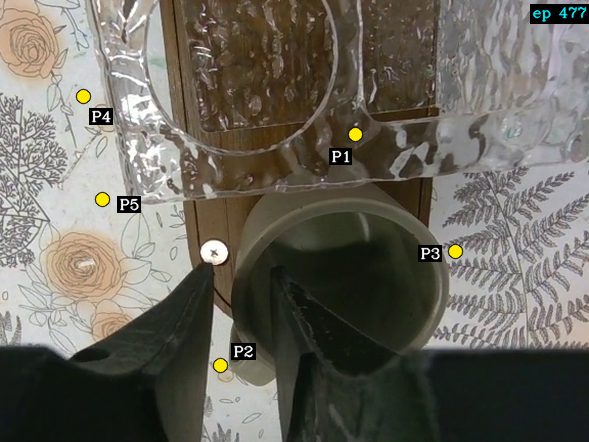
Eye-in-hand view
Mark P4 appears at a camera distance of 18.2 cm.
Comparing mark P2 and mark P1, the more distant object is mark P2.
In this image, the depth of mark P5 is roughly 20.0 cm.
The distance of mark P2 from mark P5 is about 11.1 cm.
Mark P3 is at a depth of 22.8 cm.
